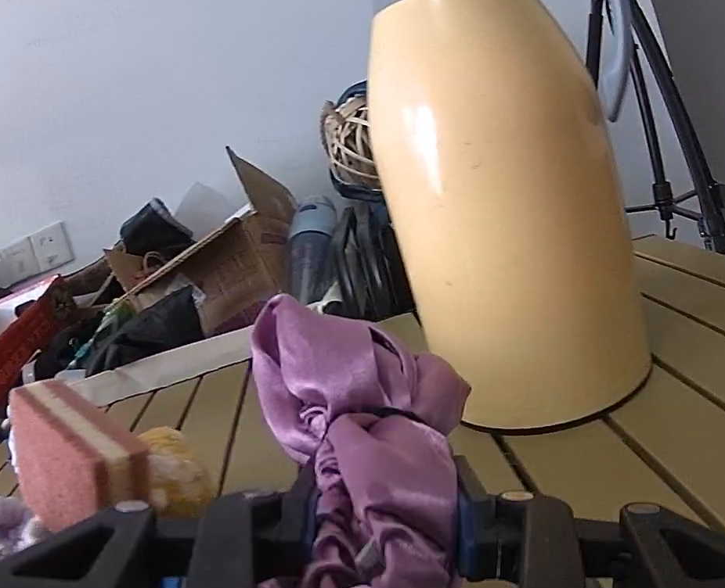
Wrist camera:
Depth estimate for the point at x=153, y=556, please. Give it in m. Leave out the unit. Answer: 0.082
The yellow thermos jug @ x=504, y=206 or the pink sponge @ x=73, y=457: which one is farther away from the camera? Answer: yellow thermos jug
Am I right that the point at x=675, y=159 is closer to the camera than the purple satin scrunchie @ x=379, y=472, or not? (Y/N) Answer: N
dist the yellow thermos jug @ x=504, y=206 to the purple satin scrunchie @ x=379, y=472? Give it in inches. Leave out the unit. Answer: 7.9
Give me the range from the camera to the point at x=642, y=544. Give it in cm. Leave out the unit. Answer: 7.2
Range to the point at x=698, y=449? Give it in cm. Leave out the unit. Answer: 24.6
